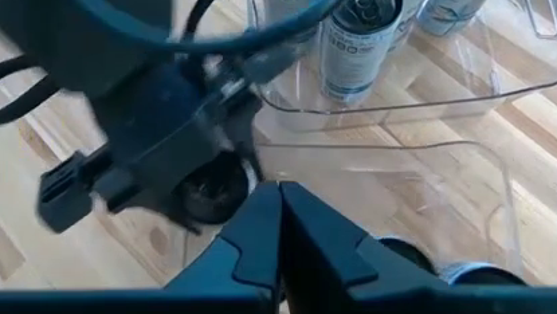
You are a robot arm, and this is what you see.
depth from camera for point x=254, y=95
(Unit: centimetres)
27.6 cm, roughly.
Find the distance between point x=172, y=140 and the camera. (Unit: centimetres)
I'd say 20.5 cm.
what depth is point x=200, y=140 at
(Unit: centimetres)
Point x=200, y=140 sits about 21.5 cm away.
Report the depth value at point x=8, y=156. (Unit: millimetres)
It's roughly 467 mm from the lens.
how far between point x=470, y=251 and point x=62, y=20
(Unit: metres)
Around 0.406 m, point to point.
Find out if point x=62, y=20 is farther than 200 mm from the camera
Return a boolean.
False
